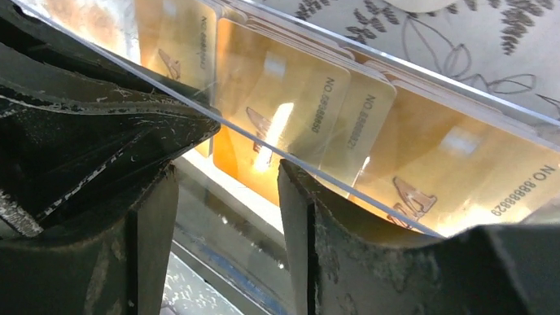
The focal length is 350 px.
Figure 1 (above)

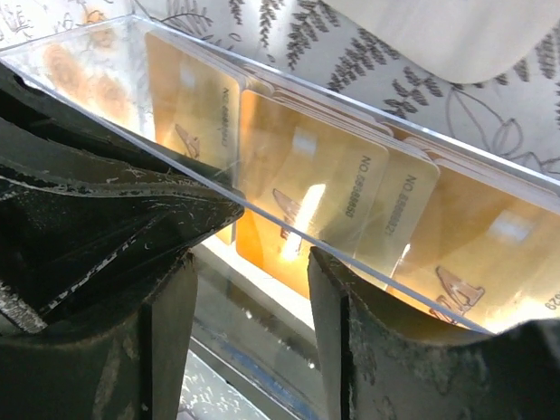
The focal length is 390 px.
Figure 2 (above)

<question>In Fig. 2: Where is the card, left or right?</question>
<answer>Right.</answer>
